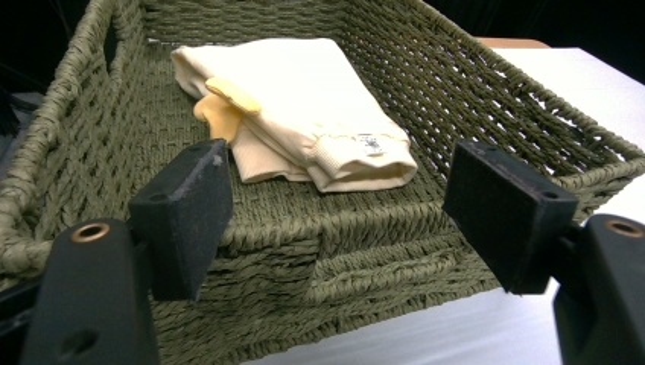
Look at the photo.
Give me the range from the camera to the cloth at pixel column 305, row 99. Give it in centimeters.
28.4cm
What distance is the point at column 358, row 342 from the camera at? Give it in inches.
7.5in
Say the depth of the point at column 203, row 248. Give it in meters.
0.084m
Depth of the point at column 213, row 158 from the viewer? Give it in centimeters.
9.3cm
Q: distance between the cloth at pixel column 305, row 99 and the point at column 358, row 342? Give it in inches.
7.6in
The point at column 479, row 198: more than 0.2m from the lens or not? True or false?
False
